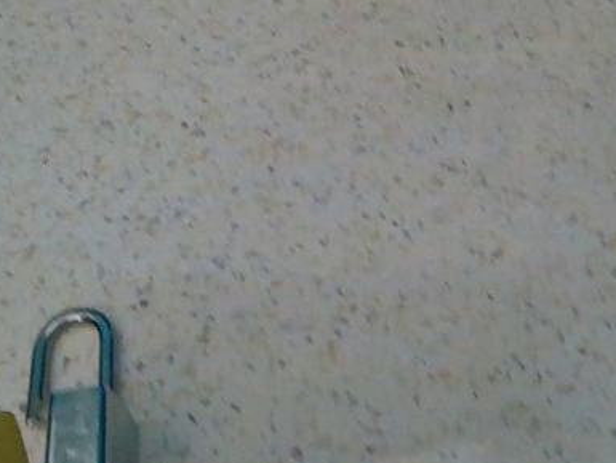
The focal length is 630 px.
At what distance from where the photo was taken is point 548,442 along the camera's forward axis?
169mm

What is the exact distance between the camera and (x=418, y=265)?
0.654ft

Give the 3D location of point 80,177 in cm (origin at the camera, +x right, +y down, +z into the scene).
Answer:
(-8.0, -1.9, 22.1)

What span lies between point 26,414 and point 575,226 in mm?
177

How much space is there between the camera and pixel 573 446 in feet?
0.551

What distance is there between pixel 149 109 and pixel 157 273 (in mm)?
72

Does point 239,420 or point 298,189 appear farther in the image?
point 298,189

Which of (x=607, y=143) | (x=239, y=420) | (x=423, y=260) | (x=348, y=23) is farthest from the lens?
(x=348, y=23)

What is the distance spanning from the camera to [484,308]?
19.0cm

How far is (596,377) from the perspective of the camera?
17.8 cm

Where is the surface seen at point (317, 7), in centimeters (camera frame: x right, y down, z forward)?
(0.4, -9.8, 26.9)

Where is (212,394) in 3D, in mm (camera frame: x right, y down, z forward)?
(-27, 46, 178)

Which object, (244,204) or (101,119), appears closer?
(244,204)

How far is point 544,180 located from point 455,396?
3.38 inches

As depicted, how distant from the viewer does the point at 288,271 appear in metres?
0.199

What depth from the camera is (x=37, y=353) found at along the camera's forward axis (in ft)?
0.608

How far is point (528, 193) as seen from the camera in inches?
8.38

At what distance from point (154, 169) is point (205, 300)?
0.056 metres

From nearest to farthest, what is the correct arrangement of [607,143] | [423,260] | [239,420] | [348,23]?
[239,420]
[423,260]
[607,143]
[348,23]

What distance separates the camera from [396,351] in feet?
0.603

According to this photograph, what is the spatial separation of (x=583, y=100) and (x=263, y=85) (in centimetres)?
12.4

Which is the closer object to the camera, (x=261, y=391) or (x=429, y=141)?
(x=261, y=391)

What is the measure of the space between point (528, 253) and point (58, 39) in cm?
20.6
